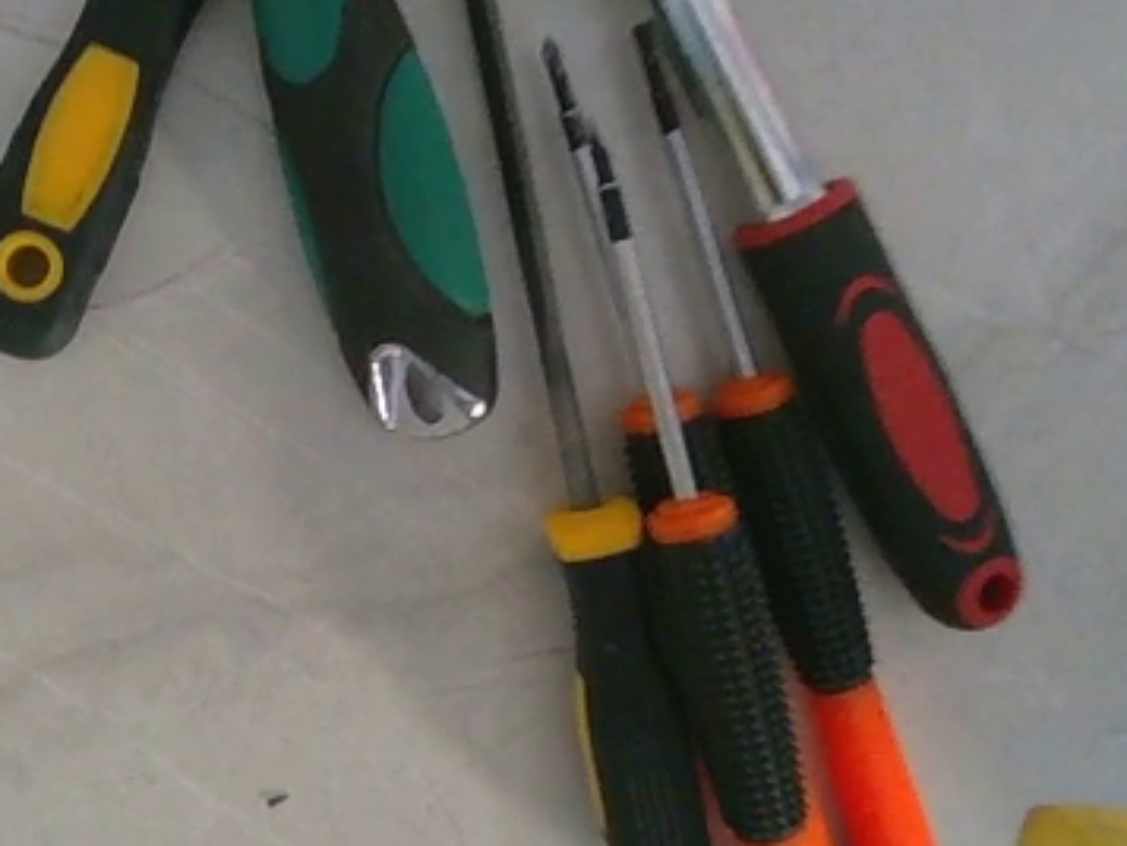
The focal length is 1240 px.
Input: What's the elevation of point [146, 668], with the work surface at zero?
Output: 0 mm
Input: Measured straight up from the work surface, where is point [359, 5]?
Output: 19 mm
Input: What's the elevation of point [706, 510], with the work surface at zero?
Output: 22 mm
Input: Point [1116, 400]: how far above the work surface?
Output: 0 mm
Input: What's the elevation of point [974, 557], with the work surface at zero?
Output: 18 mm
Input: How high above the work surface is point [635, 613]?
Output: 16 mm
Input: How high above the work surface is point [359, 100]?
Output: 19 mm
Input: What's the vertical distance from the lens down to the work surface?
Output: 169 mm
